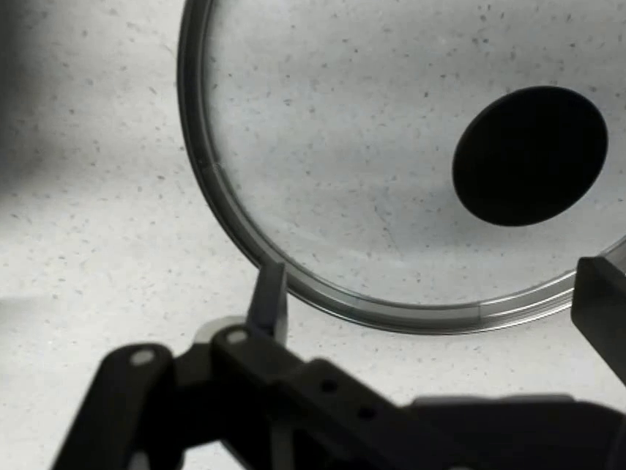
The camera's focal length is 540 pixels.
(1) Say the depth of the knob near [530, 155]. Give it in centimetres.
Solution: Roughly 20.4 cm from the viewpoint.
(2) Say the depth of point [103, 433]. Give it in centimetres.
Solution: Roughly 9.0 cm from the viewpoint.
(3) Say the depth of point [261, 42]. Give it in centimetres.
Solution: Roughly 24.0 cm from the viewpoint.
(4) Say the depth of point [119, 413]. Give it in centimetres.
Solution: Roughly 9.4 cm from the viewpoint.
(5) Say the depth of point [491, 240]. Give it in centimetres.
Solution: Roughly 30.2 cm from the viewpoint.
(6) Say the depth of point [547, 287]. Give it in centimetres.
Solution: Roughly 32.2 cm from the viewpoint.
